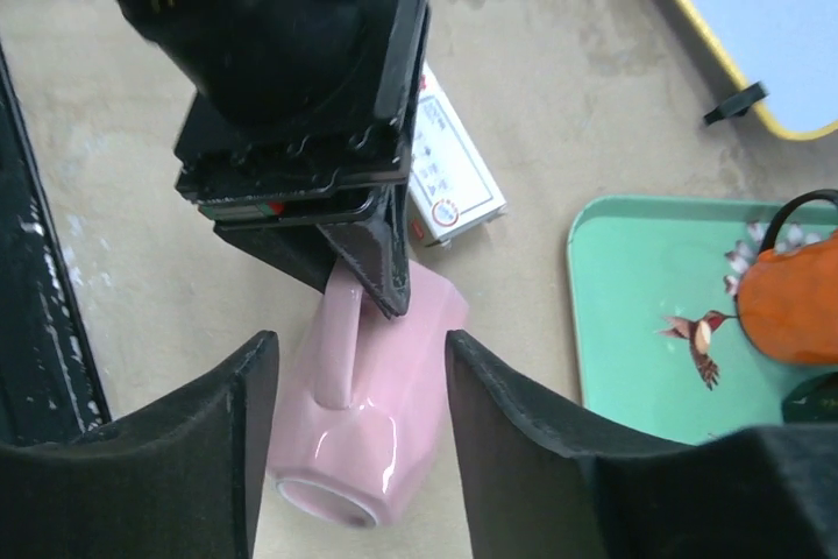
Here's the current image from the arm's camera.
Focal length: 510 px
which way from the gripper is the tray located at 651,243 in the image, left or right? Right.
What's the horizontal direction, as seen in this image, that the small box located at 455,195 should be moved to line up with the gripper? Left.
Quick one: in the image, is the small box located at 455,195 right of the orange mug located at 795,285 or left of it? Left.
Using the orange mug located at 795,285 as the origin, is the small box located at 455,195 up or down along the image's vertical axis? Up.
